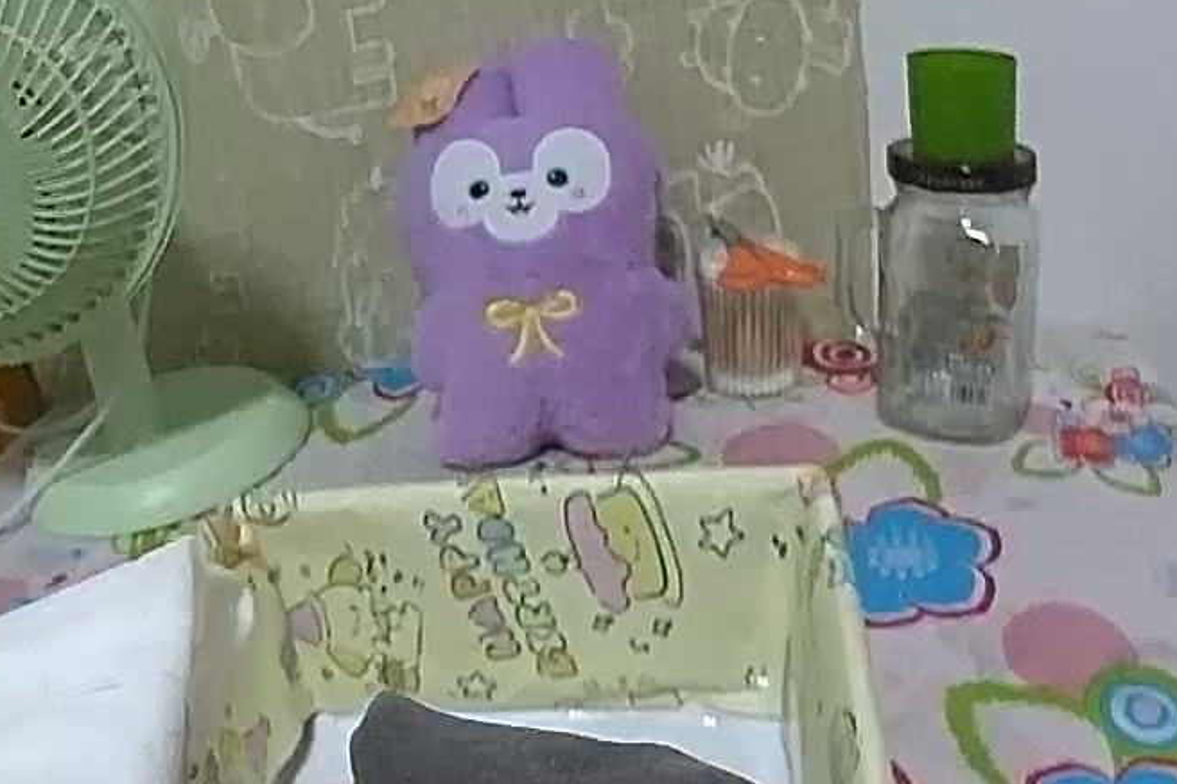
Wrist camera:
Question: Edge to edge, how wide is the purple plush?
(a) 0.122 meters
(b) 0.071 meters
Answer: a

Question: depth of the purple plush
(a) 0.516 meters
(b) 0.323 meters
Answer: a

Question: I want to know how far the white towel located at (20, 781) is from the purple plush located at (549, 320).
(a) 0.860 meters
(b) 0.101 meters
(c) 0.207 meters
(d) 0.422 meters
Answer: d

